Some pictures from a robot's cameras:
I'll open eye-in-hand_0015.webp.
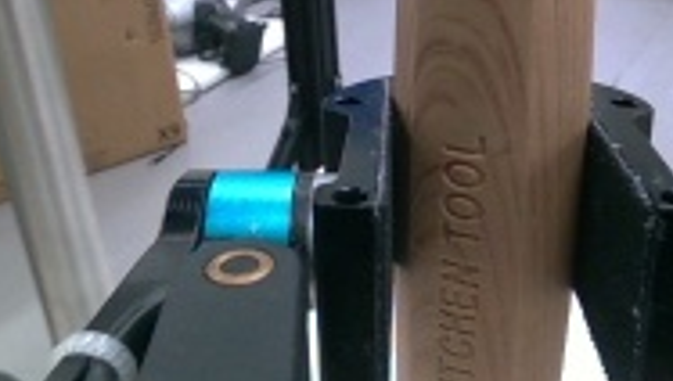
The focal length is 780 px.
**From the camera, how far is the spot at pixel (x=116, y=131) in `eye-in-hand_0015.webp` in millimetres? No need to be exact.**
2032

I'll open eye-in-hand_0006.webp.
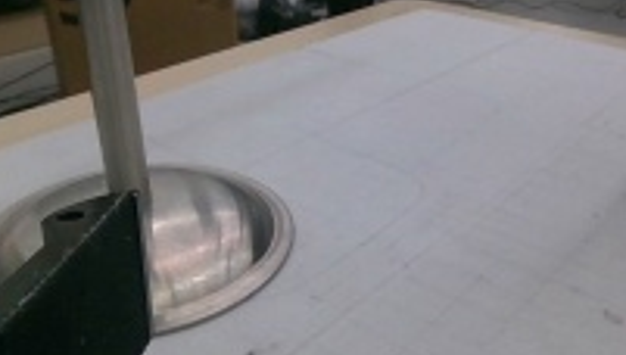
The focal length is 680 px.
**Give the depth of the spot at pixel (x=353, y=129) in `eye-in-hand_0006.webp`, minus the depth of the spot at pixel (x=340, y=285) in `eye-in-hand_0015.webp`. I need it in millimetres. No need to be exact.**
364

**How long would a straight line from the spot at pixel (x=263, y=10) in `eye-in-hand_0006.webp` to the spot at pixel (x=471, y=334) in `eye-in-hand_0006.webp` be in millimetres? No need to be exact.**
2414

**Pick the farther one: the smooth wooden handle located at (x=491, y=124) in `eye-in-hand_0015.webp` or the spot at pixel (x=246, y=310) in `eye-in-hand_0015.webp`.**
smooth wooden handle located at (x=491, y=124) in `eye-in-hand_0015.webp`

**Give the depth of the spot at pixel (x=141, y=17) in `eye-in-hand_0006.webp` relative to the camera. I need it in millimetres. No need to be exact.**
1933

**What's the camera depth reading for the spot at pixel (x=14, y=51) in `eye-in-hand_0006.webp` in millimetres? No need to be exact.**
2610

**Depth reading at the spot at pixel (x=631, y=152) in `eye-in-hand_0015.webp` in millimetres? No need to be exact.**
83

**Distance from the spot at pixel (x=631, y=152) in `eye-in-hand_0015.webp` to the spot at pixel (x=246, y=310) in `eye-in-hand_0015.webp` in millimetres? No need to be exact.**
45

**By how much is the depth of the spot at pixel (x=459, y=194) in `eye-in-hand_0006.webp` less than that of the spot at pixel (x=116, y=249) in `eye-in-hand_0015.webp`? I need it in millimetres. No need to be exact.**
1384

